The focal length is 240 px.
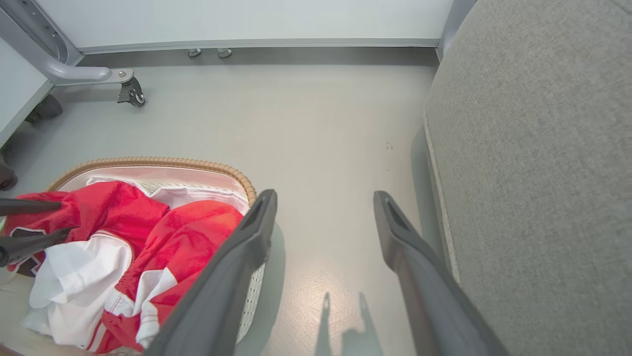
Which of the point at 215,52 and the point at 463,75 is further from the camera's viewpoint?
the point at 215,52

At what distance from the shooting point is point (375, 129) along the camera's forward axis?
0.51 m

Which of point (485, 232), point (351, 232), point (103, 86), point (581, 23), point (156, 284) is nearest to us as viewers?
point (581, 23)

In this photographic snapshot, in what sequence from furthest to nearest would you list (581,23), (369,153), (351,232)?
1. (369,153)
2. (351,232)
3. (581,23)

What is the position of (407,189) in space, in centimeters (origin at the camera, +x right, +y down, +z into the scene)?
(16.6, 2.3, 43.5)

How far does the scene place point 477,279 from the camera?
0.705ft

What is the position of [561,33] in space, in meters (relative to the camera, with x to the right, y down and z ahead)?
(0.171, -0.099, 0.158)

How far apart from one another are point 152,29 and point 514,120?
72.8 centimetres

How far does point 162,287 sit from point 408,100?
1.810 feet

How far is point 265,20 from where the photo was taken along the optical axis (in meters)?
0.53

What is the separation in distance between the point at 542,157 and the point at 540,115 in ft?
0.10

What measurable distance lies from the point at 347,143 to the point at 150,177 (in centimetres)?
34.4

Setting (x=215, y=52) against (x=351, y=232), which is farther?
(x=215, y=52)

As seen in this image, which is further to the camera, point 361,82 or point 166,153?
point 361,82

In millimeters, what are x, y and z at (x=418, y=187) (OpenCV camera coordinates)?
(186, 19, 436)

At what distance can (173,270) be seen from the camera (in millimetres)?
248

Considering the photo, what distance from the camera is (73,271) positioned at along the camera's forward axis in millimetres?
252

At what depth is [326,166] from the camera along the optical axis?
469mm

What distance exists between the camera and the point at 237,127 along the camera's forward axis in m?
0.54

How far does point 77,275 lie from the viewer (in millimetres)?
252

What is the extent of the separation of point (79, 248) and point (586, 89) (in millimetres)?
464

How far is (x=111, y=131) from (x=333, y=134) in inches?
20.40

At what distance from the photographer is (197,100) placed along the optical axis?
0.59 m
